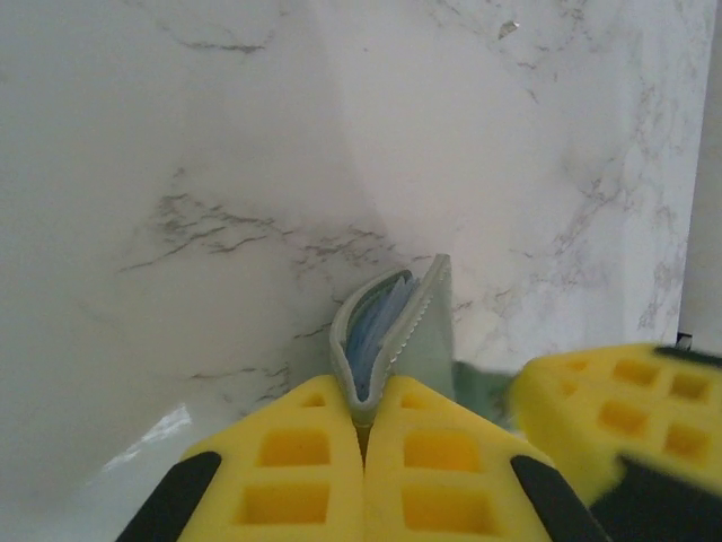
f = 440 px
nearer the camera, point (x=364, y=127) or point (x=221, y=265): point (x=221, y=265)
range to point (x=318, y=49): 109 mm
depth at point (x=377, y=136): 127 mm
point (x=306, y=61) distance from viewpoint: 107 mm
